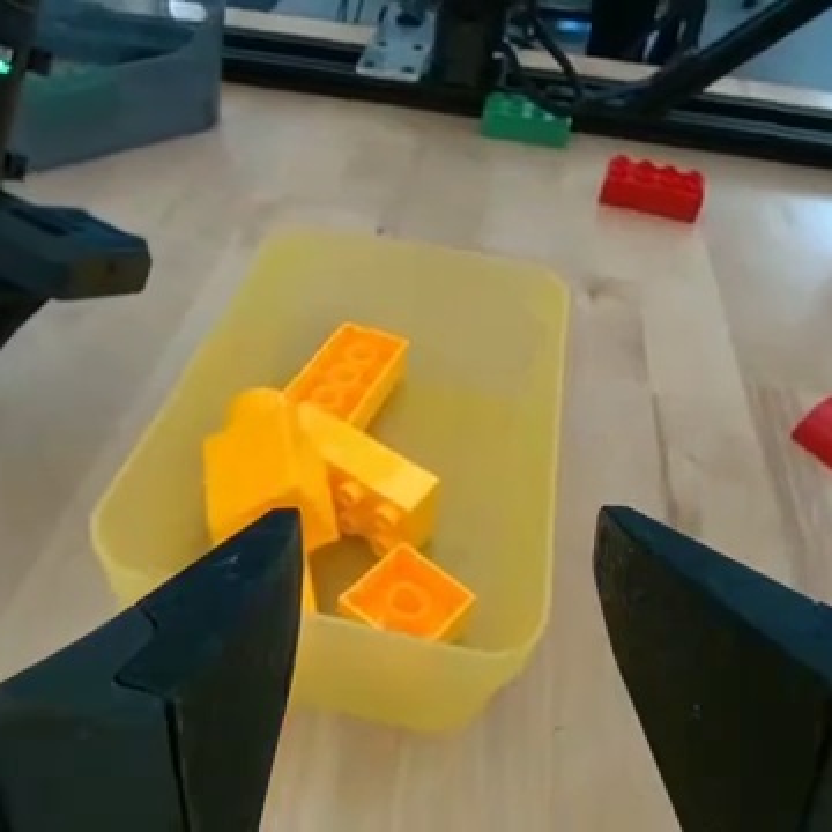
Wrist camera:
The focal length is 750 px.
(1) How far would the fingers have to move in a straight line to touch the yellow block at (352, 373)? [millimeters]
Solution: About 213 millimeters from the yellow block at (352, 373).
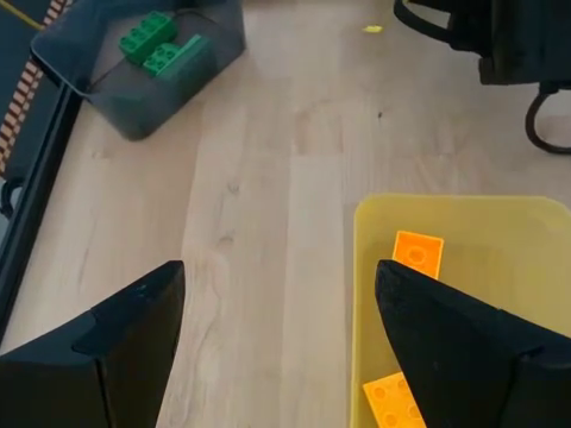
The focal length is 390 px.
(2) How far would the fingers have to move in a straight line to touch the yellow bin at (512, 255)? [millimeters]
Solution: About 243 millimeters from the yellow bin at (512, 255).
